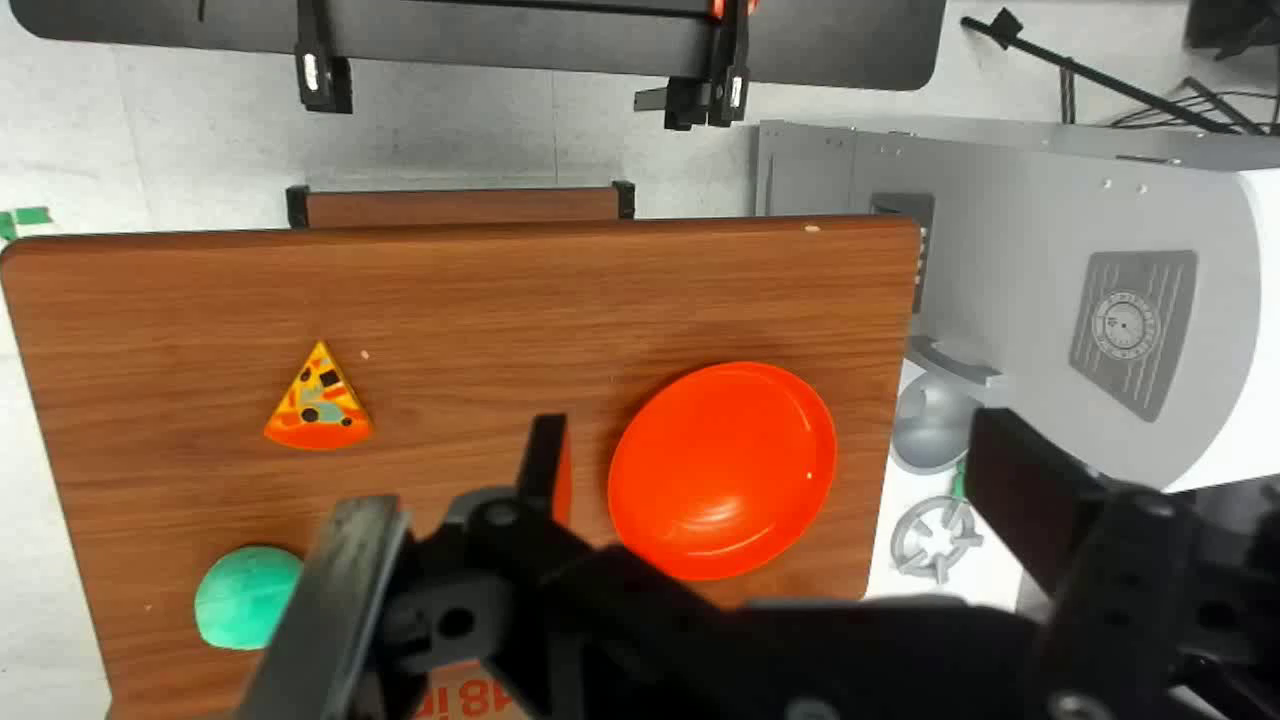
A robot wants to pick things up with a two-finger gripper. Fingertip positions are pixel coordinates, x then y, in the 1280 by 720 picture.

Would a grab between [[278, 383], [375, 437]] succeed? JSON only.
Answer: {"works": true}

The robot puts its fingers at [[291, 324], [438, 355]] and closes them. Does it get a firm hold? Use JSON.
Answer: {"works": false, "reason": "slips"}

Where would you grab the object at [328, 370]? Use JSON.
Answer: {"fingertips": [[253, 389], [399, 418]]}

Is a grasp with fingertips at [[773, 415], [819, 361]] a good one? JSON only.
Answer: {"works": true}

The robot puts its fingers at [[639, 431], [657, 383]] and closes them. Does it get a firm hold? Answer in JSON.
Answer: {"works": false, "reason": "too_narrow"}

